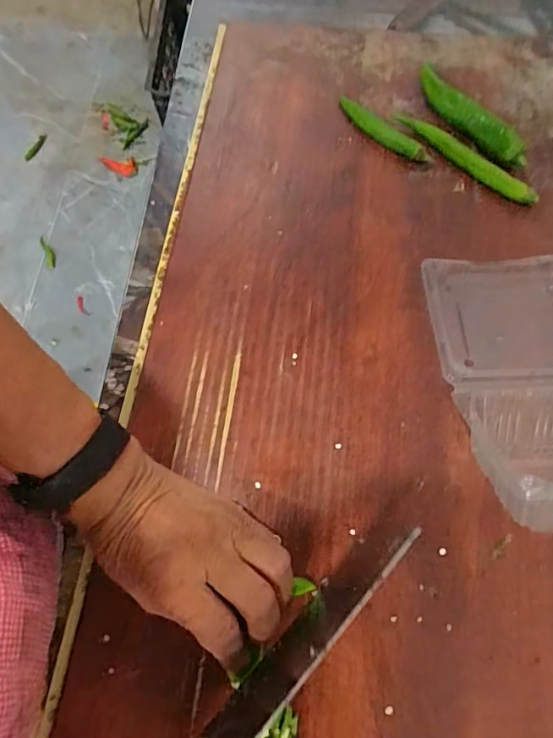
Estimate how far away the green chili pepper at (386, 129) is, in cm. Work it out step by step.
Opposite edges: (338, 100), (430, 162)
True span ≈ 11.0 cm
Span in the image = √((430 − 338)² + (162 − 100)²) = 111 px
Focal length ≈ 490 px
Distance from the camera = focal length × true span / span in the image = 490 × 11.0 / 111 = 48.6 cm
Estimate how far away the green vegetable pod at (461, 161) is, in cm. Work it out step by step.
Opposite edges: (398, 115), (534, 204)
True span ≈ 15.7 cm
Span in the image = √((534 − 398)² + (204 − 115)²) = 163 px
Distance from the camera = focal length × true span / span in the image = 490 × 15.7 / 163 = 47.2 cm
